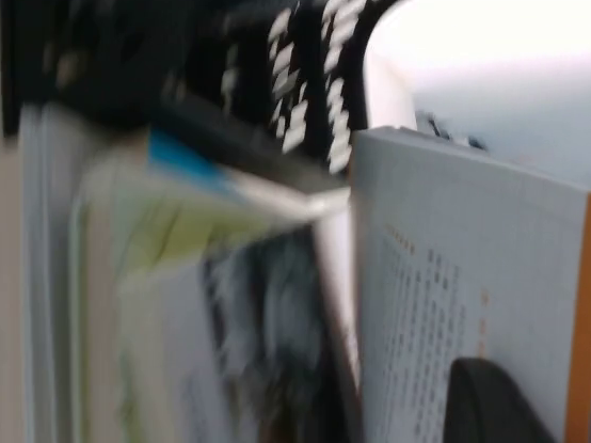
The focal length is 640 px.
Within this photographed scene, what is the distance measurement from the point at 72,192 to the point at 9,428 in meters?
0.11

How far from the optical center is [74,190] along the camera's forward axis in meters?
0.28

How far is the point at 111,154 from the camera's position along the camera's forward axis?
1.006 feet

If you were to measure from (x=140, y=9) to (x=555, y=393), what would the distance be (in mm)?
253

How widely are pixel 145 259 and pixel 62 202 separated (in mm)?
58

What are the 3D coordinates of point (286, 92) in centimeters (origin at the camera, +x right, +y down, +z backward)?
(-0.6, -8.9, -44.5)

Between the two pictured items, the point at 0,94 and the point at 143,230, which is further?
the point at 0,94

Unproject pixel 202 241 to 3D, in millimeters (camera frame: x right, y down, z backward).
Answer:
(-40, 9, -272)

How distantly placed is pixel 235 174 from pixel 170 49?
118 mm

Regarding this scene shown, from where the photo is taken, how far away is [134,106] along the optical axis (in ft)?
0.96

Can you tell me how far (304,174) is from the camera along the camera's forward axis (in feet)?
1.41

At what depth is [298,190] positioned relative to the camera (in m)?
0.47

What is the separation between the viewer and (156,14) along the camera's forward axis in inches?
11.37

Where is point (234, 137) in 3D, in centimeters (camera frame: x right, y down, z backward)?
(-3.3, -4.5, -34.6)

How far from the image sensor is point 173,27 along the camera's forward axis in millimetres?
285

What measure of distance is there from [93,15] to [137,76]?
41mm

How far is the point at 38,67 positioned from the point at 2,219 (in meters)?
0.08

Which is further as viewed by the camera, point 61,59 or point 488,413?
point 61,59

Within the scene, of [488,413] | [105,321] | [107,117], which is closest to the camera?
[488,413]

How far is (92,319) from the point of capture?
0.24 meters

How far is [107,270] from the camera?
23.6 cm

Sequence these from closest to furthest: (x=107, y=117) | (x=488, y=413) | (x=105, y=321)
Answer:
(x=488, y=413), (x=105, y=321), (x=107, y=117)

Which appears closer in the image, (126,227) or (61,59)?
(126,227)
